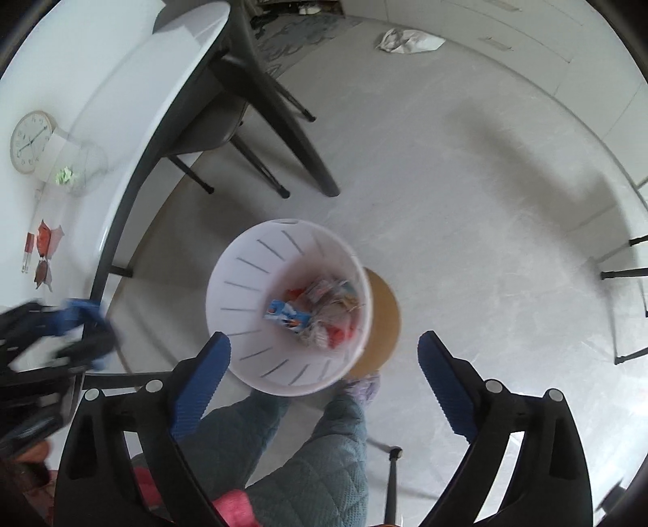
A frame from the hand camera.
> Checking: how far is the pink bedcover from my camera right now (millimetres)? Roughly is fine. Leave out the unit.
not in the image
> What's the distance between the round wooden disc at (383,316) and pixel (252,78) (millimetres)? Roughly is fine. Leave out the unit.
582
